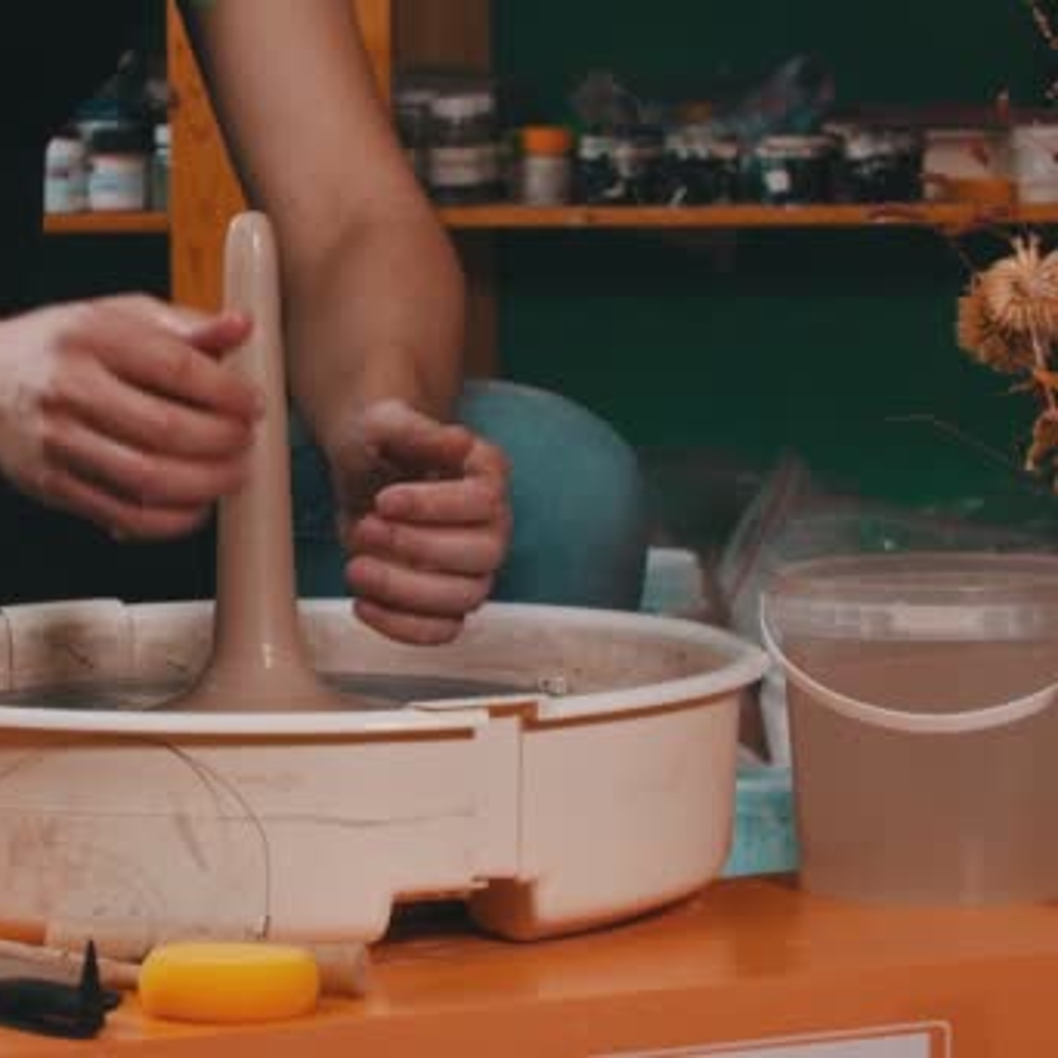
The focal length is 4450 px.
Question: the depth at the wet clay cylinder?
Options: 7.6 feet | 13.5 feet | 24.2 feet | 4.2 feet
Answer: 7.6 feet

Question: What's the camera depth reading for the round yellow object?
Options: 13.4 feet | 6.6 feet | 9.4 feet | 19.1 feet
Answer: 6.6 feet

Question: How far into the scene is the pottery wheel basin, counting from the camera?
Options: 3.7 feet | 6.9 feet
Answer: 6.9 feet

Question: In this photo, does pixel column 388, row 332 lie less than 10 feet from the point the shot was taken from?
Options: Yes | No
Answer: Yes

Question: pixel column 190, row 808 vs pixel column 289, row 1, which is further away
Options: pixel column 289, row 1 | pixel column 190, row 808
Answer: pixel column 289, row 1

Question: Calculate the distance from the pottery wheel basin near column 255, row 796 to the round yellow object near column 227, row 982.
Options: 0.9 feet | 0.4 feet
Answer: 0.4 feet

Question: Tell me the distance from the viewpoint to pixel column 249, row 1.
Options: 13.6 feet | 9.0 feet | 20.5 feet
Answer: 9.0 feet

